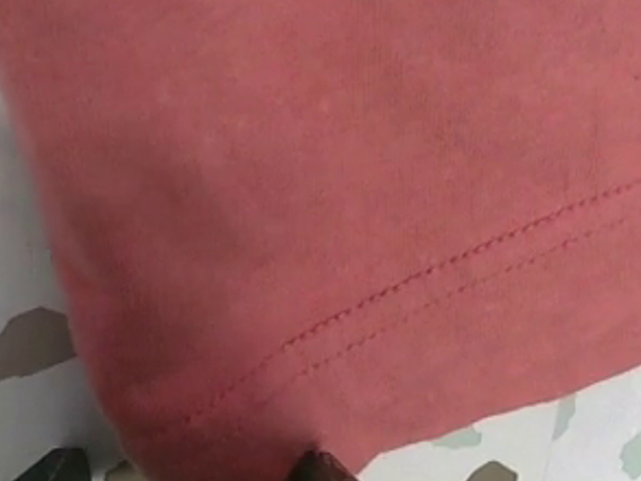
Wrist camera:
Is the spot at (95, 12) or the spot at (418, 66) the nearer one?
spot at (95, 12)

Is the spot at (141, 141) or the spot at (125, 444) the nearer one?
spot at (141, 141)

Is the spot at (86, 460) or the spot at (7, 184) the nearer one?
spot at (7, 184)

Camera distance of the spot at (515, 27), in mm? Digits only.
127

How far apart are the spot at (125, 444) and the spot at (515, 27) in real space, point to point, in mm? Digits only.
85

Straight-line distance, the spot at (7, 184) to the spot at (418, 66), in mm? Digits only.
60

